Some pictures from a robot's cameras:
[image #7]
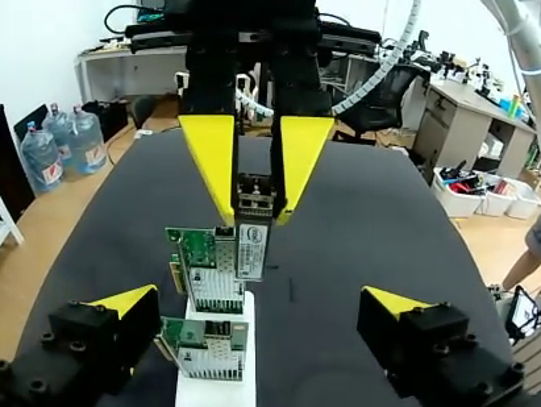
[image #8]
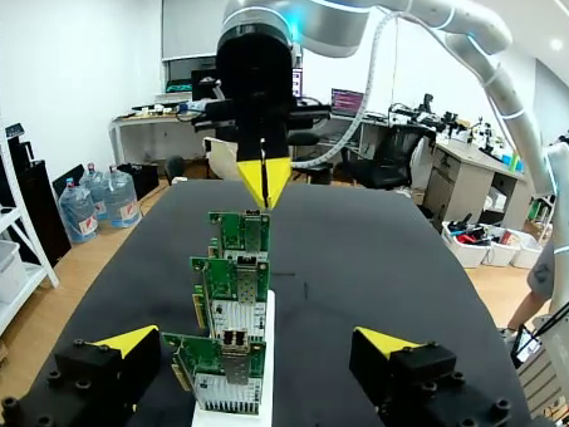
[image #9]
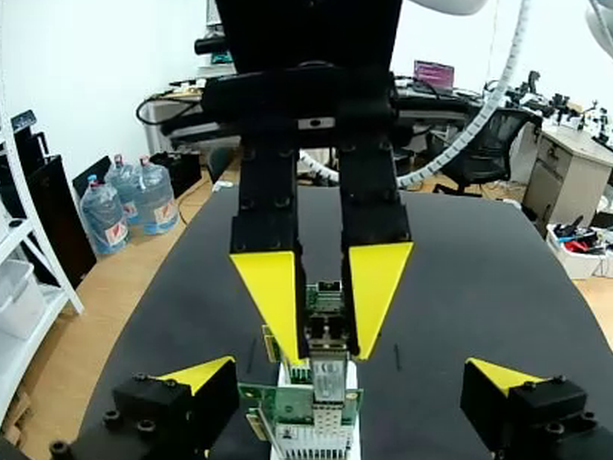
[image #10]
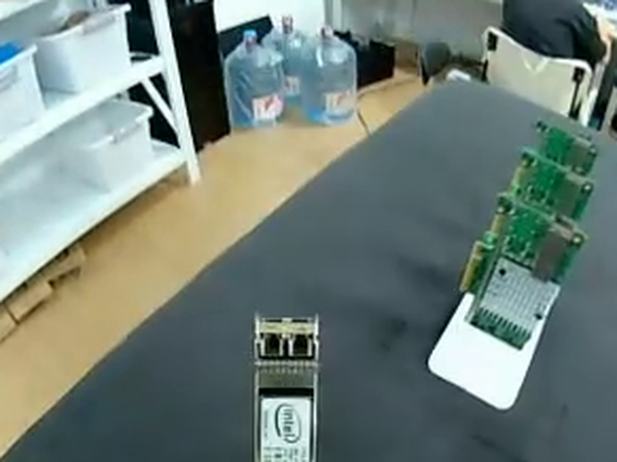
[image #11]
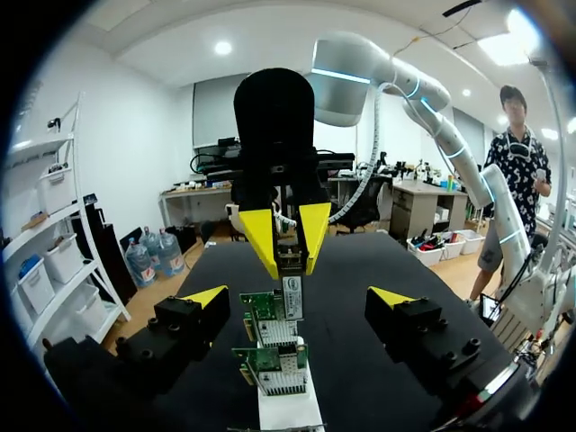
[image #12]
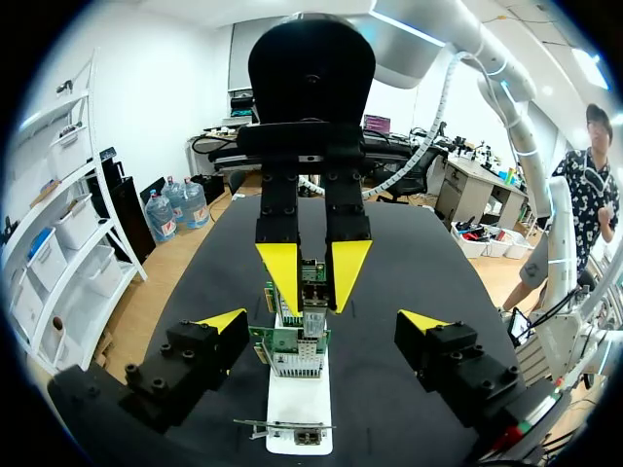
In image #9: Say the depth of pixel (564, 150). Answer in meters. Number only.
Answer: 1.34
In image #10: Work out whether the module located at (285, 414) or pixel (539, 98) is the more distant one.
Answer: pixel (539, 98)
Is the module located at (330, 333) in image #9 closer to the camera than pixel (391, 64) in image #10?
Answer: Yes
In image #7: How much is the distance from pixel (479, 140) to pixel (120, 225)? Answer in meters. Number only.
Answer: 2.20
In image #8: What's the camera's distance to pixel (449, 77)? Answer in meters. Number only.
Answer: 2.39
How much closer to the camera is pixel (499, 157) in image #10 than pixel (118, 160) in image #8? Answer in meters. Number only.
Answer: 1.85
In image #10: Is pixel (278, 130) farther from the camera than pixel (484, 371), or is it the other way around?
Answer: pixel (278, 130)
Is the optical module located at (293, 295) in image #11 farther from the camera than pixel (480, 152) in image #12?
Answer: No
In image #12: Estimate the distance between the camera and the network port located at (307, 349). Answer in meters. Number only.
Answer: 0.16
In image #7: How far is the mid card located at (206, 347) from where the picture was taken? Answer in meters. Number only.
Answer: 0.16
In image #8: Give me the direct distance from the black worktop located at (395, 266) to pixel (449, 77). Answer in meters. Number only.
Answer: 3.16
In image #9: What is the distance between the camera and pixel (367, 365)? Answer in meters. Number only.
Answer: 0.31
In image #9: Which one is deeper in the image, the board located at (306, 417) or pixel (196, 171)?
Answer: pixel (196, 171)
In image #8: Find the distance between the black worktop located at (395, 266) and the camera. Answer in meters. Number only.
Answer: 0.45
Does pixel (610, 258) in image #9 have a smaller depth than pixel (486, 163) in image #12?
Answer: Yes
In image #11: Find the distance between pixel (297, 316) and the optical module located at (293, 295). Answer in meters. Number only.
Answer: 0.02
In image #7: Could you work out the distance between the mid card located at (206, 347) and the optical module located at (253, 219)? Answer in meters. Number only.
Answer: 0.10
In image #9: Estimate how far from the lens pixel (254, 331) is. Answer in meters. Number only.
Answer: 0.35
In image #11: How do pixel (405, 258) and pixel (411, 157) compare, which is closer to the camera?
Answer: pixel (405, 258)
